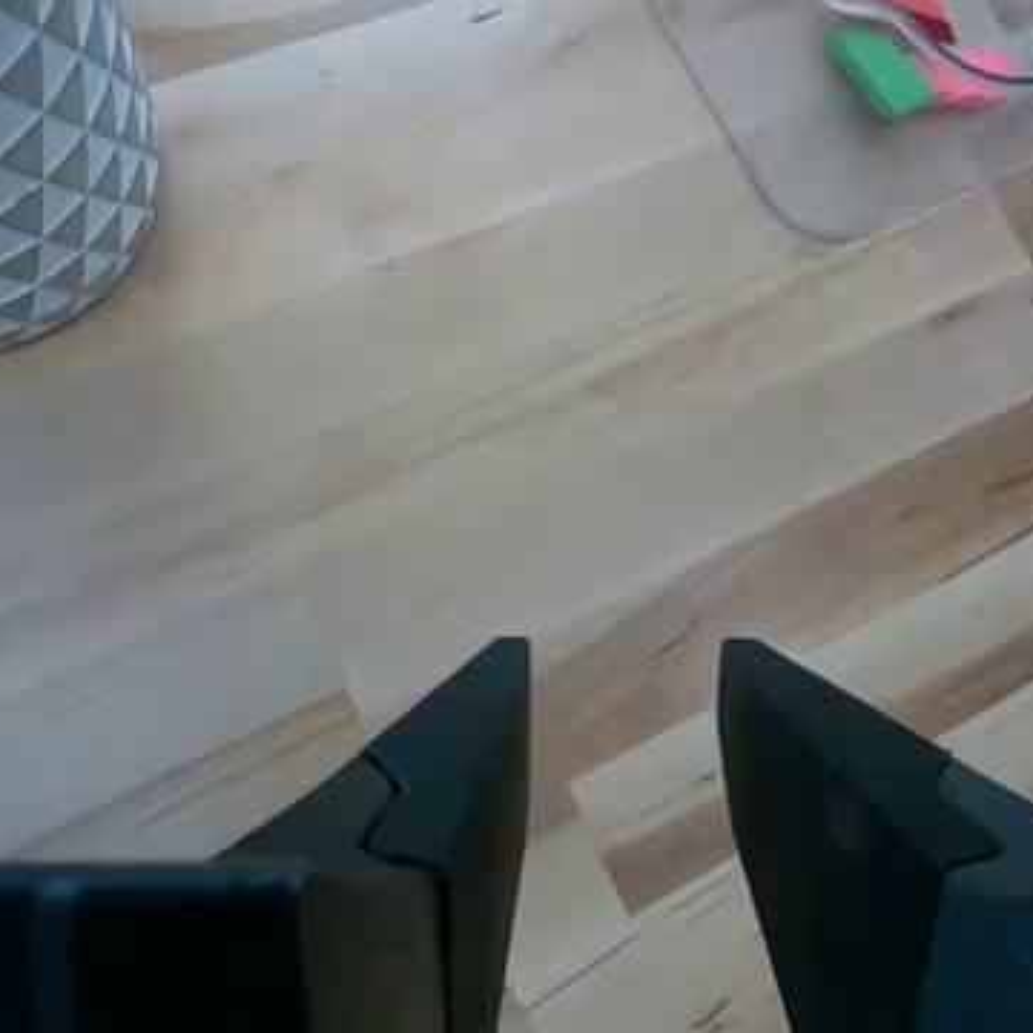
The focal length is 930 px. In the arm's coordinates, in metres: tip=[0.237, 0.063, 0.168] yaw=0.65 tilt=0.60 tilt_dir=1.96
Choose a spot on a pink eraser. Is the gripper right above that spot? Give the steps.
Pink eraser: at (965, 90)
Spot straight below the gripper: (487, 723)
Offset right in the picture ≈ 0.179 m
Offset up in the picture ≈ 0.237 m
Picture right, in the arm's axes = (cos(yaw), sin(yaw)) = (cos(0.65), sin(0.65)) = (0.796, 0.605)
Picture up, in the arm's axes = (-sin(yaw), cos(yaw)) = (-0.605, 0.796)
Move = offset right · picture right + offset up · picture up = 0.179 · (0.796, 0.605) + 0.237 · (-0.605, 0.796) = (-0.001, 0.297) m
Goal = tip + move = (0.237, 0.063) + (-0.001, 0.297) = (0.236, 0.360) m
Distance to move = √((-0.001)² + 0.297²) = 0.297 m
Lined up (within 0.02 m)? 0.297 ≥ 0.02, so no
